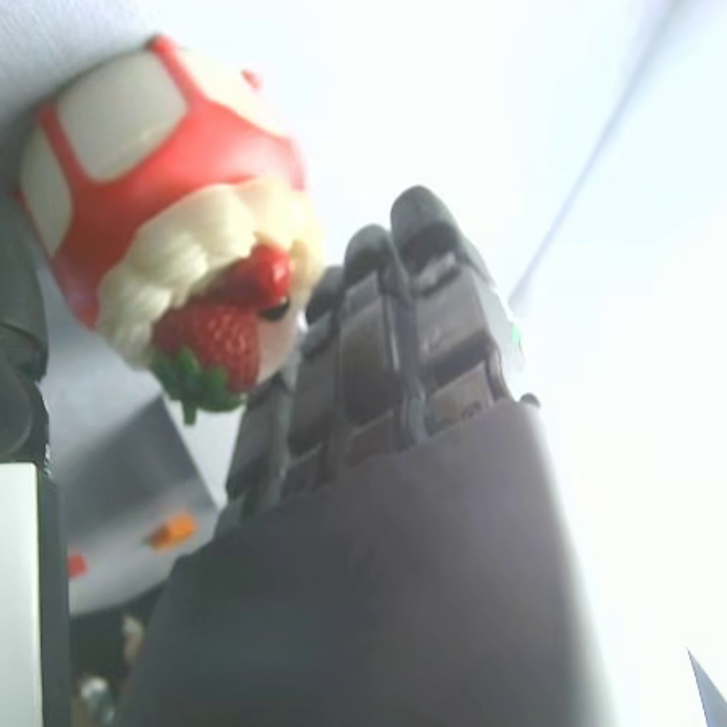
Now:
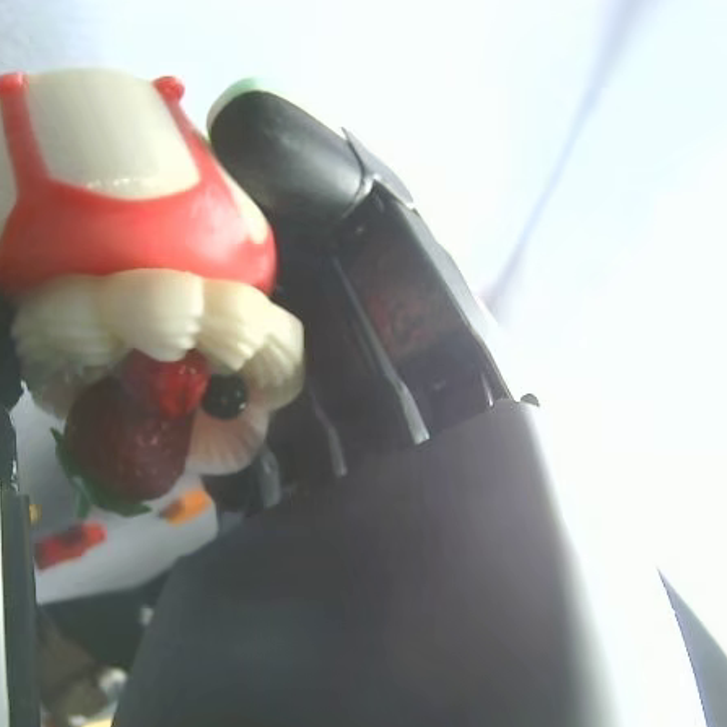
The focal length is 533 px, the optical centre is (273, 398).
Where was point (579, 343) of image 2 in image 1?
[587, 377]
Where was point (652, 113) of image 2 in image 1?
[681, 148]
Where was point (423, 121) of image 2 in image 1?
[438, 156]
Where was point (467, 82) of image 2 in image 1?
[487, 114]
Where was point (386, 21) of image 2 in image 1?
[404, 52]
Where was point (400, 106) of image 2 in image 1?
[415, 141]
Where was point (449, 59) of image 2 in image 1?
[470, 91]
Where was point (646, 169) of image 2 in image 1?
[670, 207]
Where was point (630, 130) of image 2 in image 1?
[654, 165]
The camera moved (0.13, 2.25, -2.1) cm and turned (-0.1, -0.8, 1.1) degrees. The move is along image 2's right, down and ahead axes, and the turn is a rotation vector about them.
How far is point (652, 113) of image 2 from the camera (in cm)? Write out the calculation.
Same point in image 1: (681, 148)
Lens distortion: small
Without the rotation = (681, 148) rotated by (0.1, 0.8, -1.1) degrees = (688, 136)
Shift in x = 688 - 652 = 36 px
Pixels from centre = 688 - 273 = 415 px
Depth = (focal length * move right - pixels from centre * move ahead) / shift = (533 * 0.13 - 415 * (-2.1)) / 36 = (69.29 - (-871.5)) / 36 = 940.79 / 36 = 26.1 cm
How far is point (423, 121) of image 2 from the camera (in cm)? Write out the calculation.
Same point in image 1: (438, 156)
Lens distortion: small
Without the rotation = (438, 156) rotated by (0.1, 0.8, -1.1) degrees = (442, 151)
Shift in y = 151 - 121 = 30 px
Pixels from centre = 151 - 398 = -247 px
Depth = (focal length * move down - pixels from centre * move ahead) / shift = (533 * 2.25 - (-247) * (-2.1)) / 30 = (1199.25 - 518.7) / 30 = 680.55 / 30 = 22.7 cm
